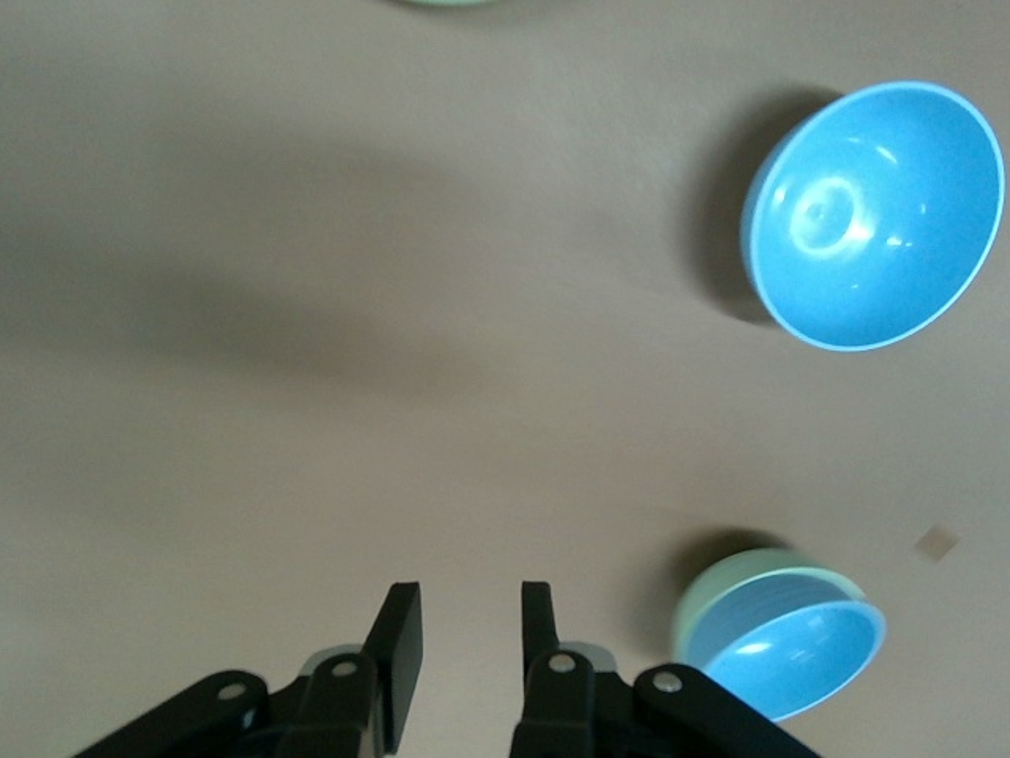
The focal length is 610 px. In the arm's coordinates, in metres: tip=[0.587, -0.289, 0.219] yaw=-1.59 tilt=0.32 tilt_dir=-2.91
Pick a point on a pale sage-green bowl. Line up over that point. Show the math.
Pale sage-green bowl: pixel (718, 586)
Where the gripper would land: (460, 343)
Offset right in the picture ≈ 0.160 m
Offset up in the picture ≈ -0.160 m
Picture right, in the arm's axes = (cos(yaw), sin(yaw)) = (cos(-1.59), sin(-1.59)) = (-0.019, -1.000)
Picture up, in the arm's axes = (-sin(yaw), cos(yaw)) = (1.000, -0.019)
Move = offset right * picture right + offset up * picture up = 0.160 * (-0.019, -1.000) + (-0.160) * (1.000, -0.019) = (-0.163, -0.157) m
Target = tip + move = (0.587, -0.289) + (-0.163, -0.157) = (0.424, -0.446) m
Distance to move = sqrt((-0.163)^2 + (-0.157)^2) = 0.226 m
Already lined up (within 0.02 m)? 0.226 >= 0.02, so no
